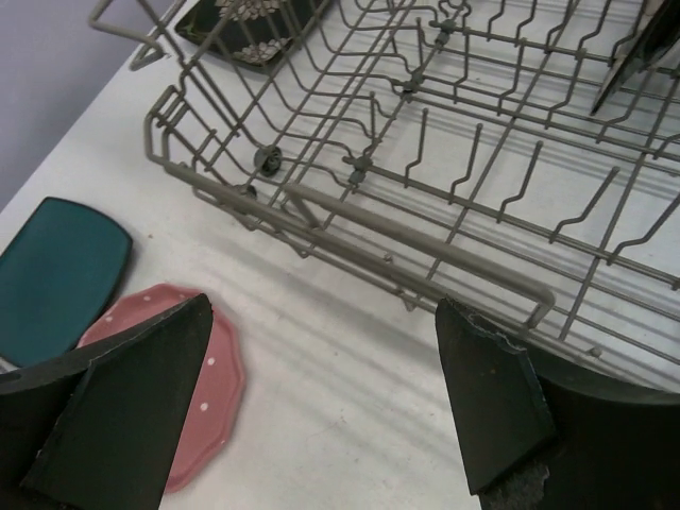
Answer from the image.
How much distance lies between the spot at pixel (522, 255) and the spot at pixel (10, 240), point to point? [centimetres] Round it. Don't use digits.
=> Sixty-two centimetres
In the actual world, the spot at pixel (530, 487) is how far from the spot at pixel (168, 316)? [centimetres] Round it. Don't use digits.
=> Ten centimetres
Depth of the spot at pixel (530, 487) from the viewer? [centimetres] Round it. Don't use digits.
=> Eight centimetres
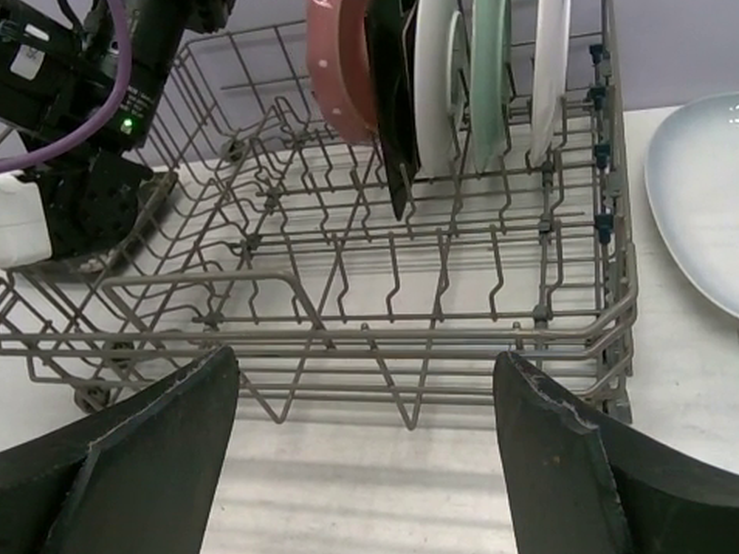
How much distance lies between the spot at pixel (671, 413) and the spot at pixel (468, 212), point to point? [centimetres] Round it. Don't use digits.
=> Twenty-eight centimetres
In the actual world, the spot at pixel (93, 530) is how far from the spot at pixel (558, 174)? [centimetres] Round it. Don't use digits.
=> Fifty-six centimetres
Depth of the spot at pixel (671, 413) from the viewer? [centimetres] Round it. Don't use digits.
=> Forty-three centimetres
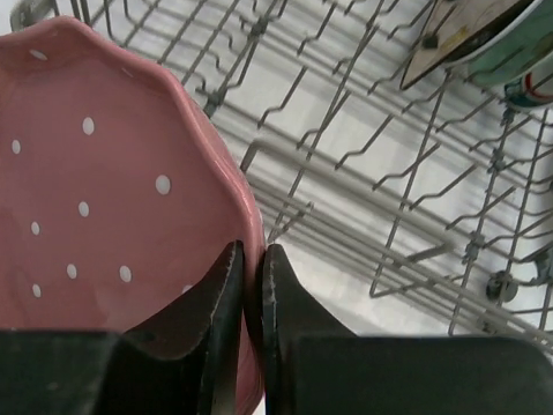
How much distance lies between the spot at pixel (99, 43) and the spot at pixel (216, 230), point to point? [centimetres] Round it. Don't use digits.
=> Nine centimetres
In the actual world, the spot at pixel (403, 136) is how far from the spot at pixel (232, 140)? [centimetres] Round it. Don't use digits.
=> Twenty centimetres
Depth of the spot at pixel (403, 136) from the viewer? [centimetres] Round it. Don't use digits.
=> Fifty-two centimetres
